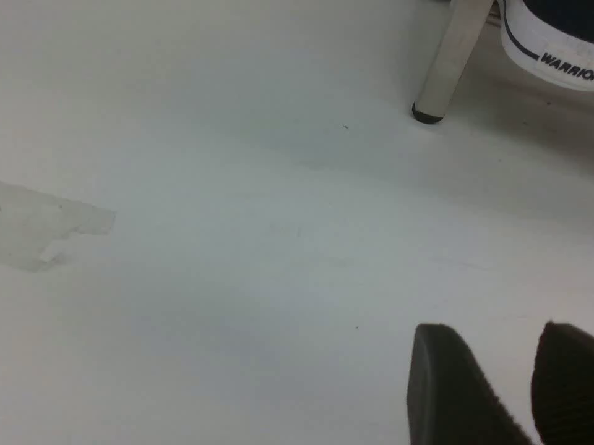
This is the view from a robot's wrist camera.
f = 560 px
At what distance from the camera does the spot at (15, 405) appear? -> Around 20.1 cm.
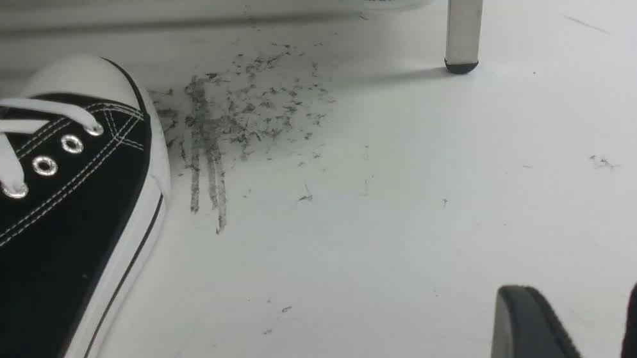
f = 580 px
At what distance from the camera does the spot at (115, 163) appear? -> Around 29.7 cm.
